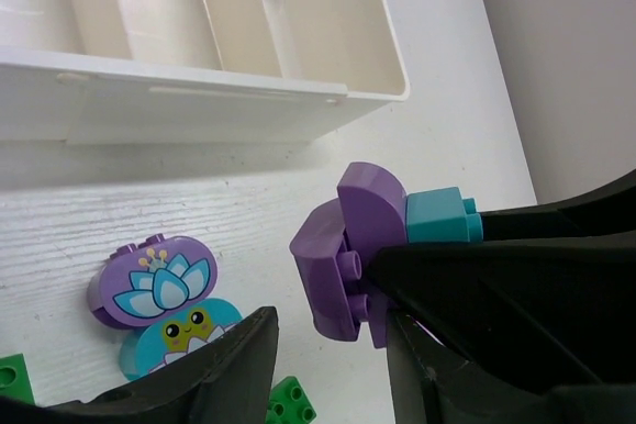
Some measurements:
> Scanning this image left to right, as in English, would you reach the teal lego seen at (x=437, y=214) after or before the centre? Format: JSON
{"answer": "after"}
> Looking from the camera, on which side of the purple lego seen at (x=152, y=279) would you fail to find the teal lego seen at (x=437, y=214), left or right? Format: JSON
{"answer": "left"}
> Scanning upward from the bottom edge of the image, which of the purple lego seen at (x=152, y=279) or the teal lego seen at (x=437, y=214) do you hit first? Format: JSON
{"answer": "the purple lego"}
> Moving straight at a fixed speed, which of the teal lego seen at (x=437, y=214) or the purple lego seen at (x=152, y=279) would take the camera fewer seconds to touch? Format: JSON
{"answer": "the teal lego"}
